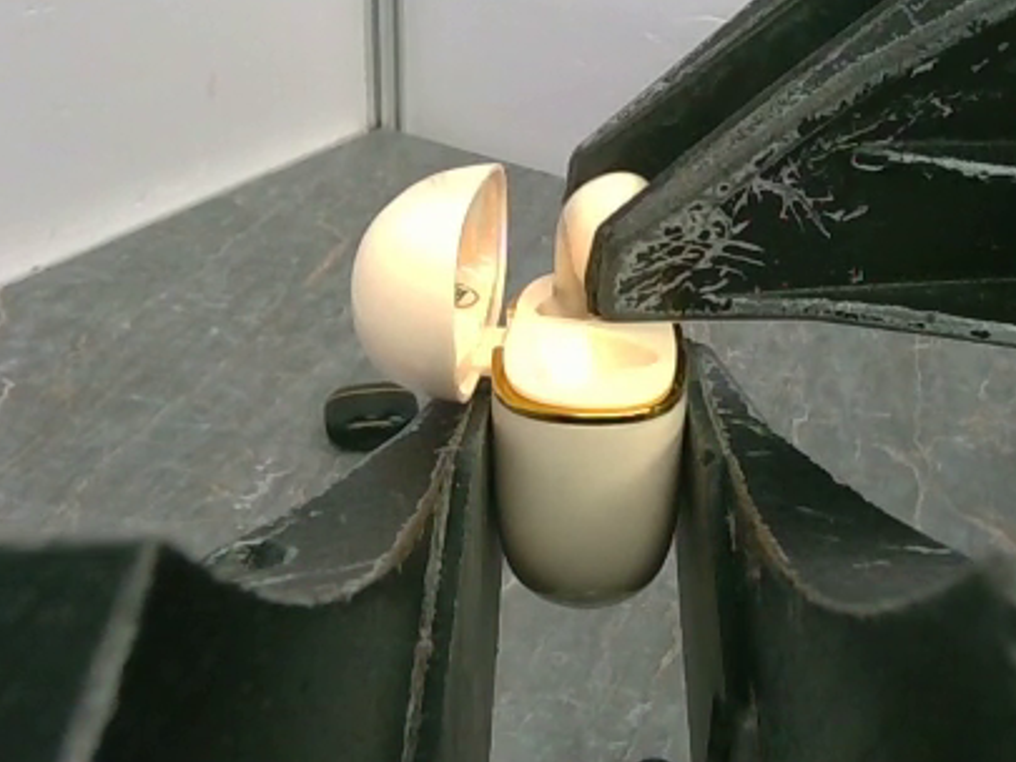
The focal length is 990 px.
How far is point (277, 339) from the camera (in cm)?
65.4
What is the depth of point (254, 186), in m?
0.87
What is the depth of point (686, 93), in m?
0.14
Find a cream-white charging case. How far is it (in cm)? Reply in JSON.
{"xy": [588, 407], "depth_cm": 10.4}
